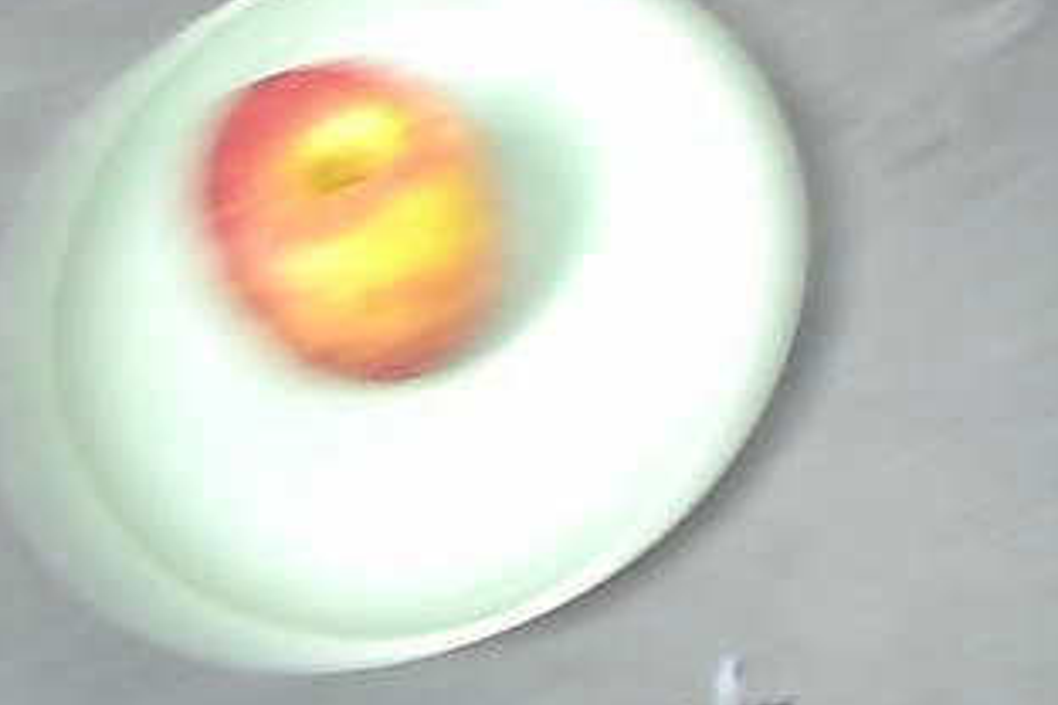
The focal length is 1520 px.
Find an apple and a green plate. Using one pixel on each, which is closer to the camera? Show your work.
Apple: pixel (347, 201), depth: about 34.6 cm
Green plate: pixel (272, 513), depth: about 38.9 cm
Comparison: 34.6 < 38.9
Answer: apple
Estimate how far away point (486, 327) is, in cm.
40.2
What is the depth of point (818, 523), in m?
0.378
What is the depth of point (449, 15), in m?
0.425
